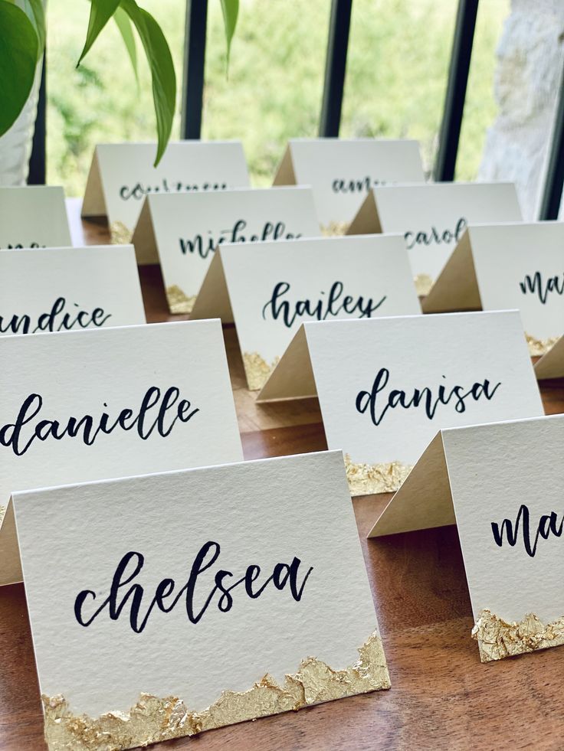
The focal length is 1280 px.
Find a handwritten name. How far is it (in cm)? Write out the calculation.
Position in the image: (187, 591)
Edges: (74, 602), (311, 570)
Size in pixels = sqrt((311 - 74)**2 + (602 - 570)**2) = 239 px
True size ~ 6.1 cm
Depth = focal length * true size / size in pixels = 1280 * 6.1 / 239 = 32.7 cm
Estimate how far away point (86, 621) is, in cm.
31.5
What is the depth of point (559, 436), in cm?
36.8
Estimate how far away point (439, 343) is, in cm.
43.9
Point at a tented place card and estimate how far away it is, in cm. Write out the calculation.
Position in the image: (195, 599)
Edges: (32, 626), (363, 571)
Size in pixels = sqrt((363 - 32)**2 + (626 - 571)**2) = 336 px
True size ~ 8.5 cm
Depth = focal length * true size / size in pixels = 1280 * 8.5 / 336 = 32.4 cm
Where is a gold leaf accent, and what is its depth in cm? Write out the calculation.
Position in the image: (222, 711)
Edges: (47, 739), (385, 671)
Size in pixels = sqrt((385 - 47)**2 + (739 - 671)**2) = 345 px
True size ~ 8.6 cm
Depth = focal length * true size / size in pixels = 1280 * 8.6 / 345 = 31.9 cm
